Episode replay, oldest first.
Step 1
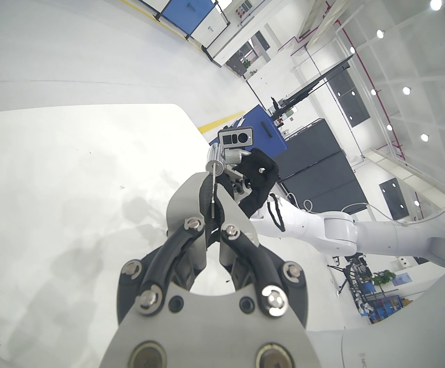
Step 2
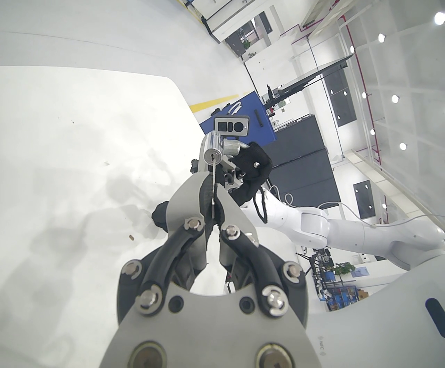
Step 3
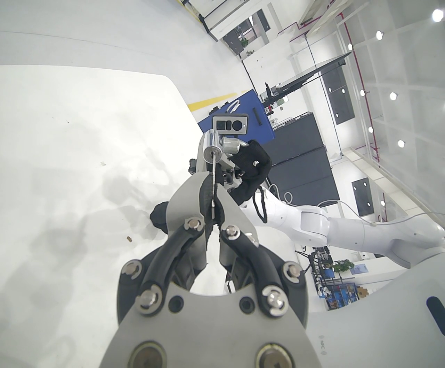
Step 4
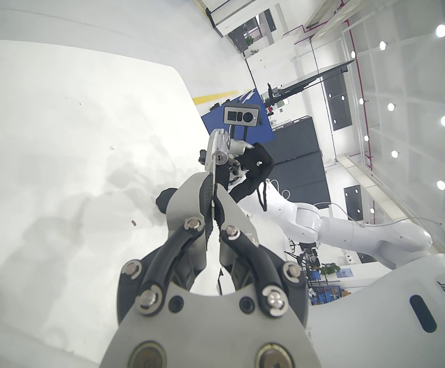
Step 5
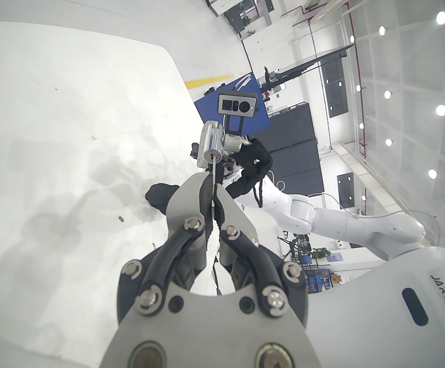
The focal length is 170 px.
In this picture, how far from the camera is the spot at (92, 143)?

253 millimeters

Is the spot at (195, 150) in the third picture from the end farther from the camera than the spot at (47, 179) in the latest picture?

Yes

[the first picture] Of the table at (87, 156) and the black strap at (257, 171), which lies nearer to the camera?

The black strap

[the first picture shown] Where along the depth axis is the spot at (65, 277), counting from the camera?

187 millimeters

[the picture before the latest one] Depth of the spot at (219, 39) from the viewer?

4594 millimeters

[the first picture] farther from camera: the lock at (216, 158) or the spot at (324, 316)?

The spot at (324, 316)

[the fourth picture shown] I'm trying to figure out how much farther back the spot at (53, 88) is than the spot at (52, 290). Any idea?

54 millimeters

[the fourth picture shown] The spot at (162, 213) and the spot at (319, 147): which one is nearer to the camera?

The spot at (162, 213)

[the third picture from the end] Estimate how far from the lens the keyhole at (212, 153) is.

161 millimeters

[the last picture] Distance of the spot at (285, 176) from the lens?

4272 millimeters

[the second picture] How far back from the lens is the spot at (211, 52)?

4143 millimeters

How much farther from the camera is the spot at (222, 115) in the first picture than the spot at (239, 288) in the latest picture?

3222 millimeters

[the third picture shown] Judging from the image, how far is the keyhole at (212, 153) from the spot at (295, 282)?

123 millimeters

